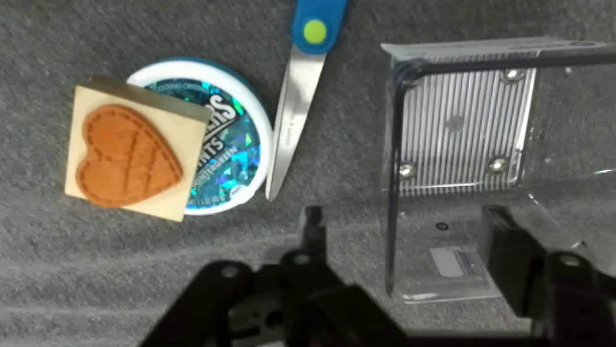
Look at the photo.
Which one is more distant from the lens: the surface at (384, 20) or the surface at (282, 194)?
The surface at (282, 194).

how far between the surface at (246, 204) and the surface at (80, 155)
8.7cm.

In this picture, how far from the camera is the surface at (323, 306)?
9.3cm.

